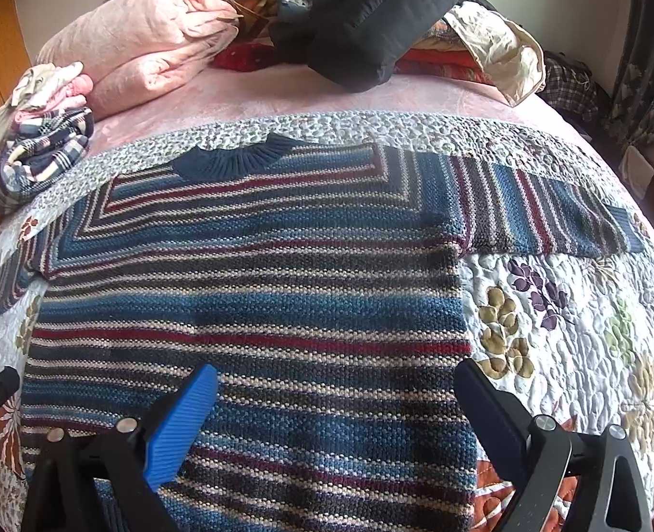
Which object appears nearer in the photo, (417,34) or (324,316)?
(324,316)

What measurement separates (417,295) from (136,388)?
269mm

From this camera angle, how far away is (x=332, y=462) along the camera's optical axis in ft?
0.580

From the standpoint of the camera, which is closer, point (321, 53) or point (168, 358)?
point (168, 358)

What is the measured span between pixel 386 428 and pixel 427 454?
3.7 centimetres

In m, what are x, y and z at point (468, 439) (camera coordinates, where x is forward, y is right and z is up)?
(0.164, 0.099, -0.121)

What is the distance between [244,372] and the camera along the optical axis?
22.1 centimetres

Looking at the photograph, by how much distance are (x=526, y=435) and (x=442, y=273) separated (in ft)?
0.661

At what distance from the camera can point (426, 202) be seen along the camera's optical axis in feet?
1.028

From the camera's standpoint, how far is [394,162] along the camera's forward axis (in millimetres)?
357

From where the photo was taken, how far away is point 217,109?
1.760 feet

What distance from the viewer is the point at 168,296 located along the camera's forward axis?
0.266 meters

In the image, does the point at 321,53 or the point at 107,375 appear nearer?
the point at 107,375

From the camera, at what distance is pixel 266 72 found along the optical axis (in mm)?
656

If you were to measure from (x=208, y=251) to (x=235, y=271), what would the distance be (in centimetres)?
4.6

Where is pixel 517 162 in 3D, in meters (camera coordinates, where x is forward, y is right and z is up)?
(0.378, 0.303, 0.170)

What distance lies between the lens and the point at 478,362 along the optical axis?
0.219 meters
